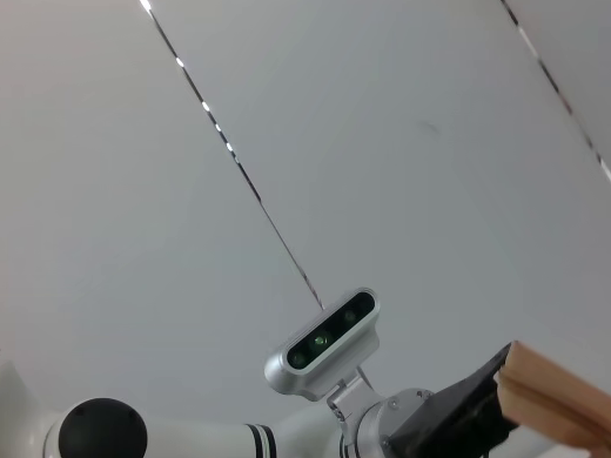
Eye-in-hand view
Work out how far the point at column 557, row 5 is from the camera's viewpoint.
About 93.1cm.

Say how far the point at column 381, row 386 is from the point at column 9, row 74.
About 61.4cm.

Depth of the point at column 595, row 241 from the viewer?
About 92.4cm.

